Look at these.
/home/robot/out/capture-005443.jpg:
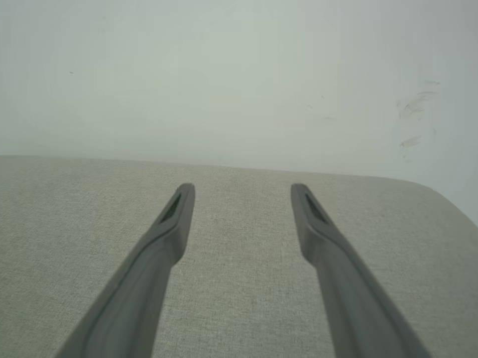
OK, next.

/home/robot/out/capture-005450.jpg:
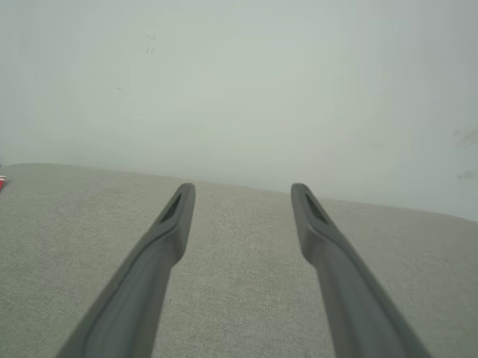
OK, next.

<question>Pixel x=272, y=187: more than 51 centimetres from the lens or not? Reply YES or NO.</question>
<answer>YES.</answer>
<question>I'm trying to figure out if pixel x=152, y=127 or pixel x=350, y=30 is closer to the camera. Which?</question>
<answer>Pixel x=350, y=30.</answer>
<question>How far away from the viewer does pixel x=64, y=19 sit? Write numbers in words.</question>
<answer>Fifty-nine centimetres.</answer>
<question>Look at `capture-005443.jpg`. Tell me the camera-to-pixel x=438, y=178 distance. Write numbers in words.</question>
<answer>Sixty-two centimetres.</answer>
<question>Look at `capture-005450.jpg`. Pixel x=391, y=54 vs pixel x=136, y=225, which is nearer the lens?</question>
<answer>Pixel x=136, y=225.</answer>
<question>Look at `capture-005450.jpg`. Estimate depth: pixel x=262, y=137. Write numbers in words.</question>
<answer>Sixty centimetres.</answer>
